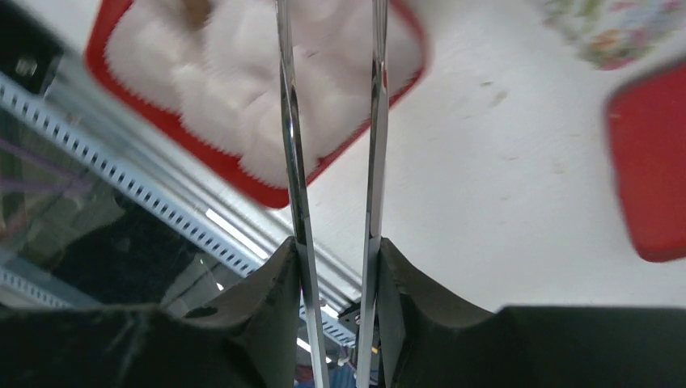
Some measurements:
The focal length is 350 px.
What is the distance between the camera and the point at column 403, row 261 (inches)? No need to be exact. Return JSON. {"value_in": 4}
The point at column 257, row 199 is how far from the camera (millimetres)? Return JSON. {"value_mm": 302}
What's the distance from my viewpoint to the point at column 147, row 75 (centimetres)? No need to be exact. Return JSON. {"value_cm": 28}
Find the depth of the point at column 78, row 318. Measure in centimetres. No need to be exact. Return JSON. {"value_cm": 3}
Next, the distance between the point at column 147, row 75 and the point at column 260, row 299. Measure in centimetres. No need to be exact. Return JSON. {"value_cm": 27}
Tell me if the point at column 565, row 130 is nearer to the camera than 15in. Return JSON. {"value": true}
